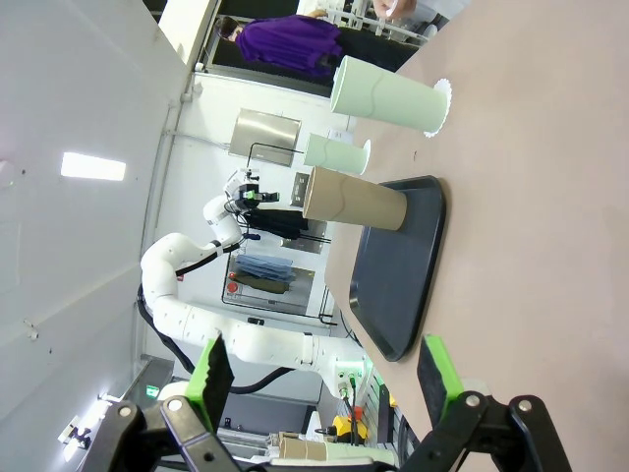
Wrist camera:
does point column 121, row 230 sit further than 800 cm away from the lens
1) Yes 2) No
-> 2
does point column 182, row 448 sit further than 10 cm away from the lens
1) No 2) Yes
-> 1
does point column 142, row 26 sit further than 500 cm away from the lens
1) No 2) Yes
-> 1
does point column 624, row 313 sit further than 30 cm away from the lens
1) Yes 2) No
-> 2
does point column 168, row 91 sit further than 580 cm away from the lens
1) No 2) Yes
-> 1
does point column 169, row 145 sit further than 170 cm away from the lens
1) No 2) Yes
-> 2
